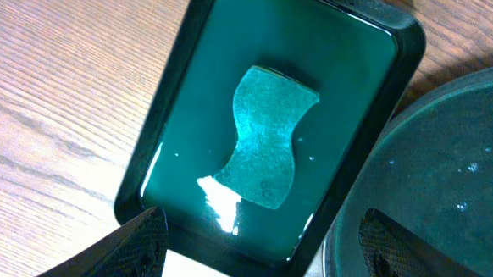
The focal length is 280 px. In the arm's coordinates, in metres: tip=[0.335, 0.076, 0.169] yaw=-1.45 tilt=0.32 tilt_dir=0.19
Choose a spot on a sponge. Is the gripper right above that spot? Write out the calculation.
Sponge: pixel (266, 137)
Going straight down, the gripper lands at: (266, 139)
Gap right in the picture ≈ 0.000 m
Gap up in the picture ≈ 0.002 m
Picture right, in the arm's axes = (cos(yaw), sin(yaw)) = (cos(-1.45), sin(-1.45)) = (0.121, -0.993)
Picture up, in the arm's axes = (-sin(yaw), cos(yaw)) = (0.993, 0.121)
Move = gap right × picture right + gap up × picture up = 0.000 × (0.121, -0.993) + 0.002 × (0.993, 0.121) = (0.002, 0.000) m
Goal = tip + move = (0.335, 0.076) + (0.002, 0.000) = (0.337, 0.076) m
Length of the move = √(0.002² + 0.000²) = 0.002 m
Lined up (within 0.02 m)? 0.002 < 0.02, so yes
